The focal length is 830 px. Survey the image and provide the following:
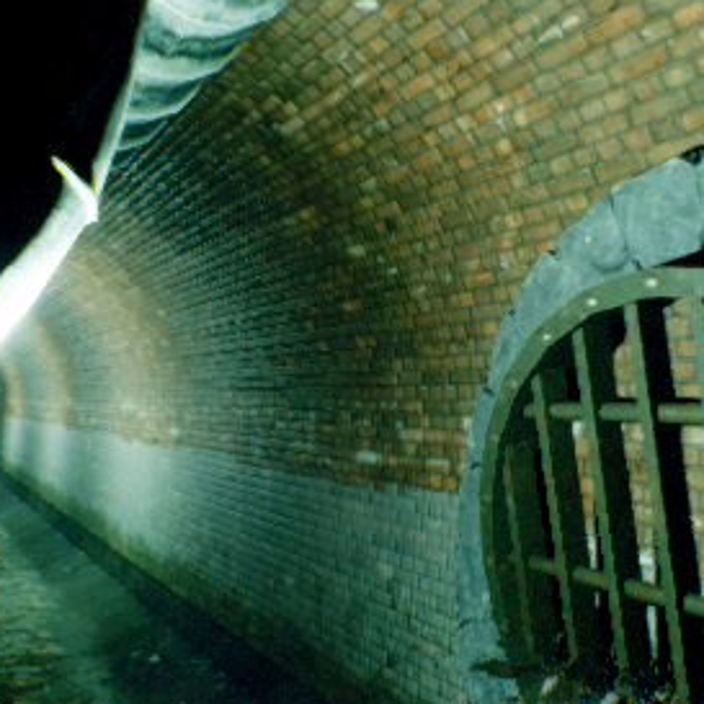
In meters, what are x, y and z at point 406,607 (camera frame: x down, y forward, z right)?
(1.65, 5.40, 0.37)

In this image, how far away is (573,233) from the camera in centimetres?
361

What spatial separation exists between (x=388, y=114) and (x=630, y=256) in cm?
174

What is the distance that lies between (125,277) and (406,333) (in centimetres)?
587

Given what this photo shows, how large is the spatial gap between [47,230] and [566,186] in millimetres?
2936

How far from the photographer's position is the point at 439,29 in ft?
12.2

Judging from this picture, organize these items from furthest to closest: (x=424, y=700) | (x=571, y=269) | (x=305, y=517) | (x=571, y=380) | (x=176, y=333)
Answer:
(x=176, y=333) → (x=305, y=517) → (x=424, y=700) → (x=571, y=380) → (x=571, y=269)

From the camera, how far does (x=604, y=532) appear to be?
10.8 ft

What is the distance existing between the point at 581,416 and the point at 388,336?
8.06ft

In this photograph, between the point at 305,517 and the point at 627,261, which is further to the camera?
the point at 305,517

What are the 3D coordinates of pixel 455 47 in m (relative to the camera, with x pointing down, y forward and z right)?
(-1.42, 3.76, 0.49)

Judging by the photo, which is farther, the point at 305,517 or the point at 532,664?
the point at 305,517

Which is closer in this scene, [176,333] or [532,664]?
[532,664]

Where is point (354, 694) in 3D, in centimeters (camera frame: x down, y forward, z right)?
(239, 587, 4)

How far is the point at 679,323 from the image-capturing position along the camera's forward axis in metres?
3.49

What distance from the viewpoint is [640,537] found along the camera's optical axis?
369 cm

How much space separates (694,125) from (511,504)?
185 cm

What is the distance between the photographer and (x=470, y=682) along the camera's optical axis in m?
4.24

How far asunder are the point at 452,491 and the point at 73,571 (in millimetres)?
9222

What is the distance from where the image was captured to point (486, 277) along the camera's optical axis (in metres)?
4.59

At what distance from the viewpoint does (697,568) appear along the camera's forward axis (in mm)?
3081

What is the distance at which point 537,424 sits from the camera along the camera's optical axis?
359 centimetres

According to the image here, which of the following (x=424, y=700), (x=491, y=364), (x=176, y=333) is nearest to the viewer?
(x=491, y=364)
